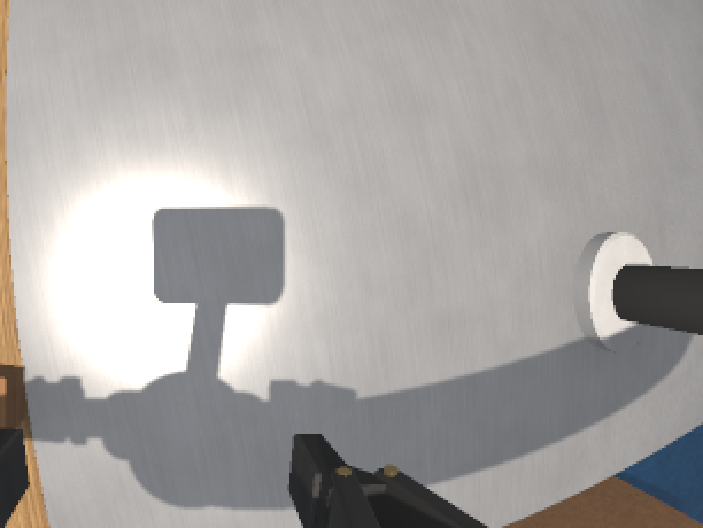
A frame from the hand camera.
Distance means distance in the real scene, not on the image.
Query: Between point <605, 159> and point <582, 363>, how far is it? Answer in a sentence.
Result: It's about 16.0 centimetres.
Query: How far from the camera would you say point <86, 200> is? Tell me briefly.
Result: 23.4 centimetres, roughly.
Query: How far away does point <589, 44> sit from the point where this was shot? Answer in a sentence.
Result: Point <589, 44> sits about 36.5 centimetres away.
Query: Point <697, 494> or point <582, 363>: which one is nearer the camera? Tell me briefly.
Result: Going with point <582, 363>.
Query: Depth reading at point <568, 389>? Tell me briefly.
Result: Estimated at 34.5 centimetres.
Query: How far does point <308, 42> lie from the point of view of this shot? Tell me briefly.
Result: Looks like 28.0 centimetres.
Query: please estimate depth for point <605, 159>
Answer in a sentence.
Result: I'd say 36.2 centimetres.
